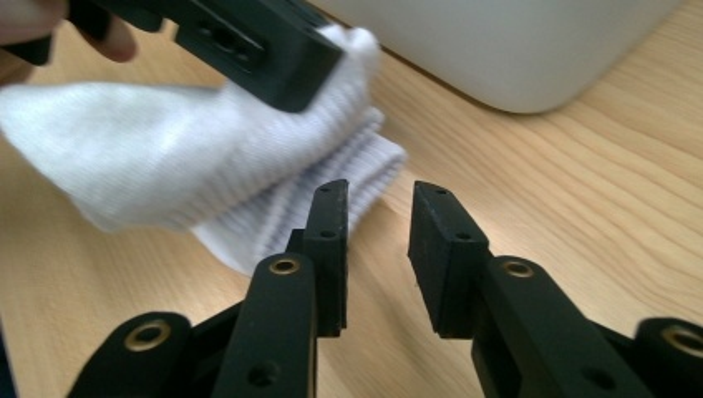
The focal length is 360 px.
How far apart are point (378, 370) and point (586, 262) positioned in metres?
0.08

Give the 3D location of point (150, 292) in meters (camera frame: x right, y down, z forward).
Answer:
(-0.080, 0.037, 0.142)

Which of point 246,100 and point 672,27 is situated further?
point 672,27

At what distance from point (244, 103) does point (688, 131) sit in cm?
18.0

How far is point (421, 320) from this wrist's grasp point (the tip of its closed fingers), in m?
0.04

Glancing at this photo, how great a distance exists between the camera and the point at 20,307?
146 millimetres

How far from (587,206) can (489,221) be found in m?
0.04

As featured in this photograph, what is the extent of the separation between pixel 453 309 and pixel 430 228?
0.062ft

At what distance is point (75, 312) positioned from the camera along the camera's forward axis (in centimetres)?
14.2

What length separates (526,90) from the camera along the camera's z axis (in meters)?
0.15

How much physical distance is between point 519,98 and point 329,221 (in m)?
0.12

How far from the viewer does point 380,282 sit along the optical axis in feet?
0.44

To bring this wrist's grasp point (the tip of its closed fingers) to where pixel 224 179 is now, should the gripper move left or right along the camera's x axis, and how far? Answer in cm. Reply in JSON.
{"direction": "left", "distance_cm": 4.5}

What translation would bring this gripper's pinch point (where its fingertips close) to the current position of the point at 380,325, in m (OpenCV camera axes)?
(0.002, 0.038, 0.015)

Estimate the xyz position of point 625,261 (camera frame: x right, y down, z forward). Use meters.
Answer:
(0.099, 0.022, 0.128)

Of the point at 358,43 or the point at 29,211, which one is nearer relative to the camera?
the point at 358,43

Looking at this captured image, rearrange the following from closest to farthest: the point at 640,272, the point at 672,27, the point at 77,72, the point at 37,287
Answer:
the point at 640,272 → the point at 37,287 → the point at 672,27 → the point at 77,72

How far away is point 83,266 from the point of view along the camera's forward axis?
6.00 inches

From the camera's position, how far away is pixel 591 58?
0.14 meters

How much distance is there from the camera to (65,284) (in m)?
0.15

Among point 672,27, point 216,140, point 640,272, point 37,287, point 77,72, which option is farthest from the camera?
point 77,72

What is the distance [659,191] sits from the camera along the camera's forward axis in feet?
0.46

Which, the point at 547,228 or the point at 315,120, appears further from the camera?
the point at 547,228

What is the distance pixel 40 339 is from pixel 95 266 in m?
0.03

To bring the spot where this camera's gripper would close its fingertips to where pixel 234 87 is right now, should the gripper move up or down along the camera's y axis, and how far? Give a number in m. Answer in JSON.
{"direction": "up", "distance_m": 0.038}

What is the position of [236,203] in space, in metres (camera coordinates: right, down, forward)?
(-0.037, 0.001, 0.116)

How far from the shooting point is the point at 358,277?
13.7 centimetres
